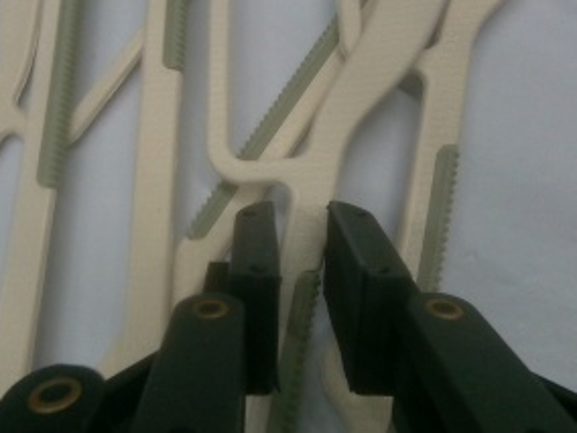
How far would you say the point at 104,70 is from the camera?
0.456 feet

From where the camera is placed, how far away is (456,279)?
12.0 cm

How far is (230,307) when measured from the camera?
69 millimetres

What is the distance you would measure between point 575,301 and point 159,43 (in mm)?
137

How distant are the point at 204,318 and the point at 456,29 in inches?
3.90

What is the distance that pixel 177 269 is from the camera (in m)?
0.097

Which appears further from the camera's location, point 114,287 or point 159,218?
point 114,287

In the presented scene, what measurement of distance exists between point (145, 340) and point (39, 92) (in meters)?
0.093

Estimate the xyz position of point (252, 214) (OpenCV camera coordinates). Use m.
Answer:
(-0.008, 0.000, 0.092)

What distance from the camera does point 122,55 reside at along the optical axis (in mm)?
138

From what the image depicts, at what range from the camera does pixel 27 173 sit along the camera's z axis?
128mm

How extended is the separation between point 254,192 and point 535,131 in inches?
3.26

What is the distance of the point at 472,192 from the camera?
12.5cm

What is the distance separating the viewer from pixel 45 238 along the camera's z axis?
0.118m

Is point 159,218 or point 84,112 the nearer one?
point 159,218

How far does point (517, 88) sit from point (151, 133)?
0.344 feet

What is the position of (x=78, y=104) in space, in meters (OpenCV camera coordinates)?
(-0.068, -0.036, 0.136)

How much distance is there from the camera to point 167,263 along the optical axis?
0.314 feet

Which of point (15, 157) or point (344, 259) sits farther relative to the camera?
point (15, 157)

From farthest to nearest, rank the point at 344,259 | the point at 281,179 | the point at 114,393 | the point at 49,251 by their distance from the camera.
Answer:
the point at 49,251
the point at 281,179
the point at 344,259
the point at 114,393

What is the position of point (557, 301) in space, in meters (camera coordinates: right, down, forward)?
(0.069, 0.022, 0.118)

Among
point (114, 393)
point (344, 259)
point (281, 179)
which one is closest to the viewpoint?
point (114, 393)
